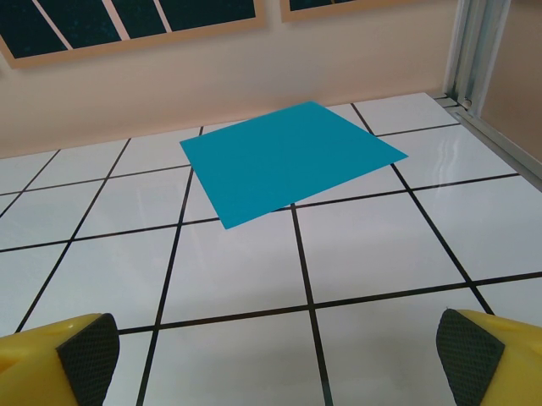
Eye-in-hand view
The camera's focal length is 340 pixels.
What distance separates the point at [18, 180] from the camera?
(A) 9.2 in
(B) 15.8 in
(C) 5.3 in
B
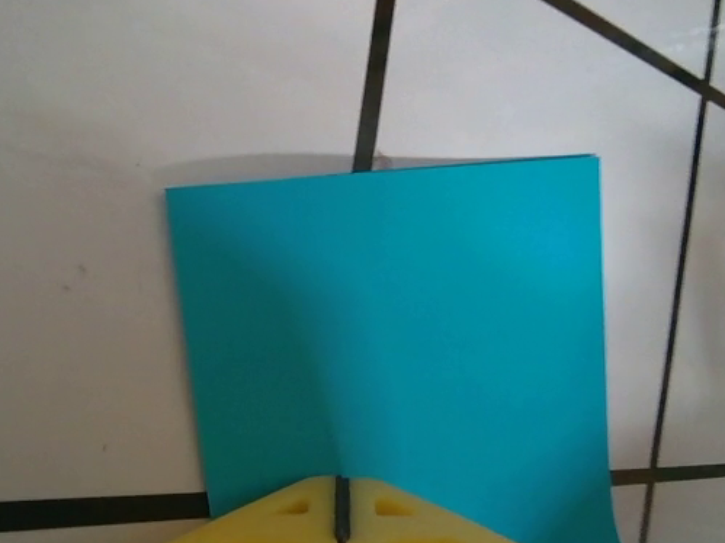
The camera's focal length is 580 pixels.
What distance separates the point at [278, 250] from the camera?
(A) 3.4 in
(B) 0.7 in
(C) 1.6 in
A
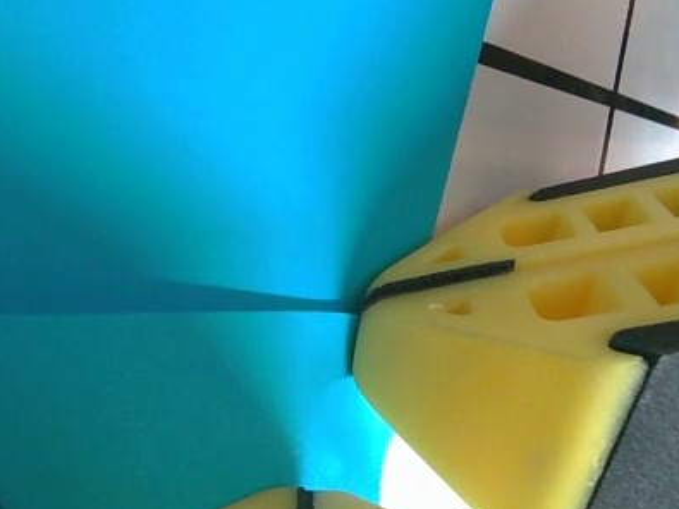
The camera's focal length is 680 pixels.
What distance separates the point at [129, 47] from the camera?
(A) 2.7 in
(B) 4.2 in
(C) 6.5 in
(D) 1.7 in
A
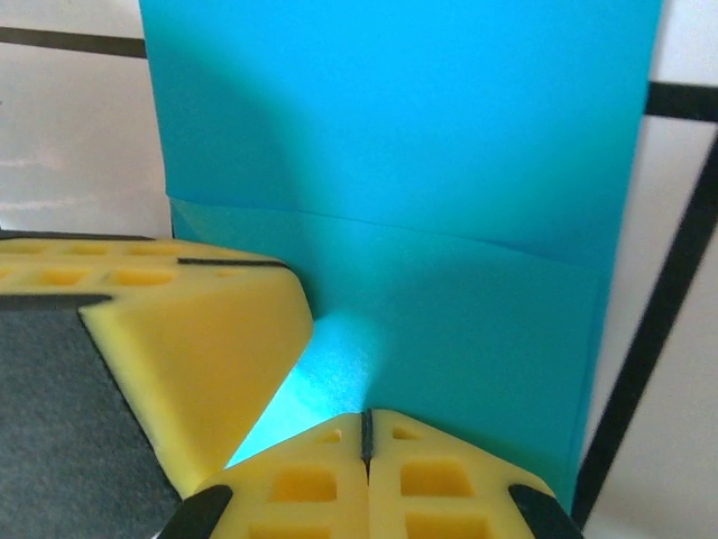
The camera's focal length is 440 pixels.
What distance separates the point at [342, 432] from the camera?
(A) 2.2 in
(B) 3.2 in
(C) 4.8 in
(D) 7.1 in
B
